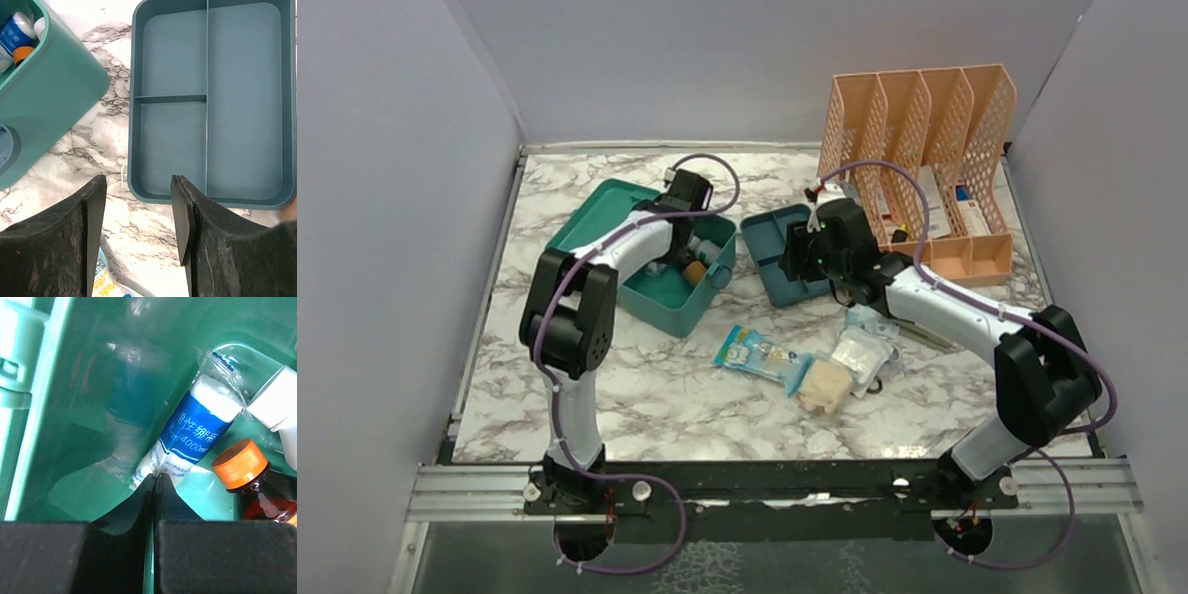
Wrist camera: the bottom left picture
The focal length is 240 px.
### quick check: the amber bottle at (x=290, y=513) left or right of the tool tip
Right.

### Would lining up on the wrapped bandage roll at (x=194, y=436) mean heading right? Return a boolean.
True

